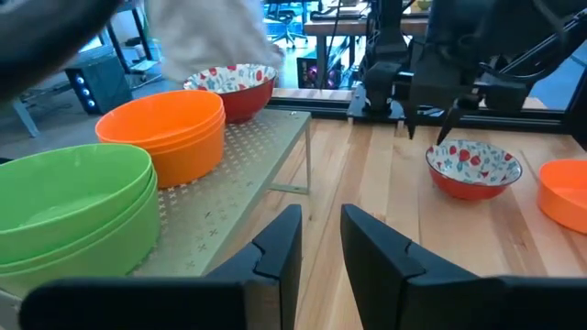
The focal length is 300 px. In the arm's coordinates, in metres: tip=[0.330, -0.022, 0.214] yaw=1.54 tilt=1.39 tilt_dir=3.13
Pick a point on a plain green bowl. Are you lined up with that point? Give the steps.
Plain green bowl: at (70, 187)
Where the gripper would land if lowered vertically: below the image
Gap right in the image: about -0.199 m
Gap up in the image: about 0.111 m
Image right, in the arm's axes = (cos(yaw), sin(yaw)) = (cos(1.54), sin(1.54)) = (0.031, 1.000)
Image up, in the arm's axes = (-sin(yaw), cos(yaw)) = (-1.000, 0.031)
Move = gap right * image right + gap up * image up = -0.199 * (0.031, 1.000) + 0.111 * (-1.000, 0.031) = (-0.117, -0.196) m
New position = tip + move = (0.330, -0.022) + (-0.117, -0.196) = (0.213, -0.218) m
Length of the move = sqrt((-0.117)^2 + (-0.196)^2) = 0.228 m
Lined up (within 0.02 m)? 0.228 >= 0.02, so no
